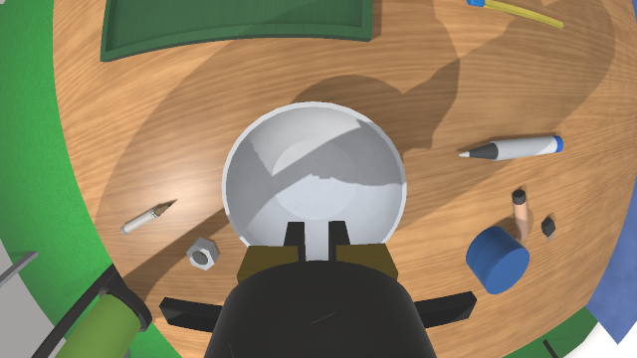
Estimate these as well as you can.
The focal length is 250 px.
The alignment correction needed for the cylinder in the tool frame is 16 cm to the right and 6 cm down.
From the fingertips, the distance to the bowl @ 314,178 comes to 7 cm.
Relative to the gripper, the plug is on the right.
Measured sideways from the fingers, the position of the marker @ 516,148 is 17 cm to the right.
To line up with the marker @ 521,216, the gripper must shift right.
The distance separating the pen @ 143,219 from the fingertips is 18 cm.
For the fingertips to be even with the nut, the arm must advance 8 cm.
